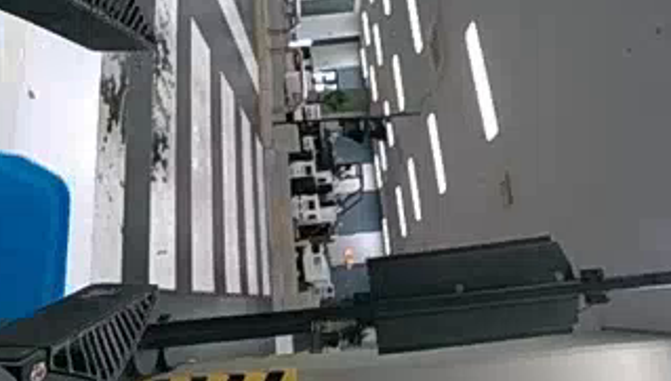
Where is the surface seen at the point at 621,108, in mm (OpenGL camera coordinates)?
(1611, 466, -2598)

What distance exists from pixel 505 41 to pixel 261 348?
4320 mm

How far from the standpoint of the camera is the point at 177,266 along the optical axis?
3004mm

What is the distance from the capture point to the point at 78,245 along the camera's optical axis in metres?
0.566

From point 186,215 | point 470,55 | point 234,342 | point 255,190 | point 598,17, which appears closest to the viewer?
point 598,17

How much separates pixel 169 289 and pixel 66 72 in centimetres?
246.9

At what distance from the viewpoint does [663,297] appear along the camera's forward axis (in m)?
2.433

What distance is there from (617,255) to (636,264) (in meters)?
0.171

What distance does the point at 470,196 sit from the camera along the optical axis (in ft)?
18.394

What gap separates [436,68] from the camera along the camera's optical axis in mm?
6211

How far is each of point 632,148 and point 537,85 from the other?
1176 mm

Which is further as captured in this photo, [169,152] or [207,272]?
[207,272]

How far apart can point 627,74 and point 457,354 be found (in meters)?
1.769

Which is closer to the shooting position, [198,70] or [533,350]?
[533,350]

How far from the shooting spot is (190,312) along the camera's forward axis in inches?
124.58

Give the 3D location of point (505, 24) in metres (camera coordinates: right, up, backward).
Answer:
(1.511, 1.481, -4.024)

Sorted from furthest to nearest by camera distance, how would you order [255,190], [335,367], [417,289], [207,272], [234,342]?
[255,190] → [234,342] → [207,272] → [335,367] → [417,289]

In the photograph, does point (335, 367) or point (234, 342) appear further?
point (234, 342)

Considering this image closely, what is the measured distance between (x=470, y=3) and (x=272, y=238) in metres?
4.379

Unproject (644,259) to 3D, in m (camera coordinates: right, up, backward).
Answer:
(1.689, -0.377, -2.572)

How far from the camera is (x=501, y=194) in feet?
14.999

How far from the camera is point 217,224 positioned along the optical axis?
4.039 meters

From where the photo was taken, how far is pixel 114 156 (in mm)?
2223
